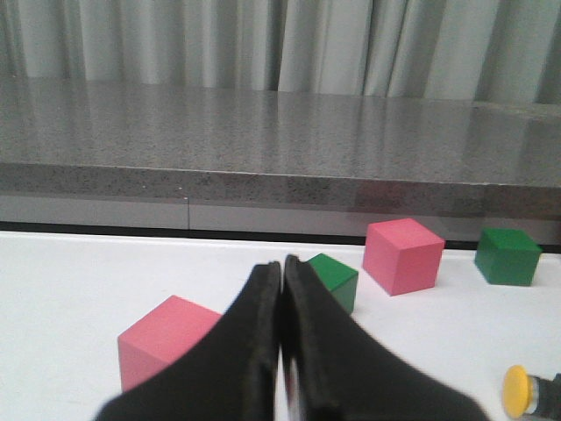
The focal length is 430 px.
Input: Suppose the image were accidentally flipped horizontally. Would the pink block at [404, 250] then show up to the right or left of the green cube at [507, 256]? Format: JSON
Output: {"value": "right"}
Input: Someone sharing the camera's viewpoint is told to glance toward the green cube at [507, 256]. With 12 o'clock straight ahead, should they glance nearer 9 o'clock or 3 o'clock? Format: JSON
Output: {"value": "3 o'clock"}
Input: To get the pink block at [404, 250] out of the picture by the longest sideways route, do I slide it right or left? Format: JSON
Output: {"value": "left"}
